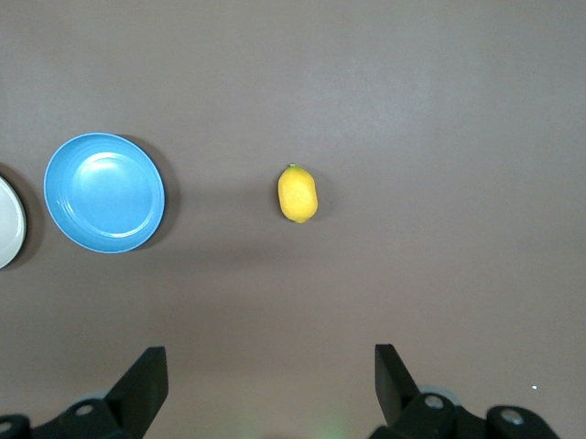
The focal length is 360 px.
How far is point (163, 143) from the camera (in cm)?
57.6
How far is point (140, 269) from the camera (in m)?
0.62
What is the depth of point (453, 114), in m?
0.55
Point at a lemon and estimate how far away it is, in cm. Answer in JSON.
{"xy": [298, 195], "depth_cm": 53.2}
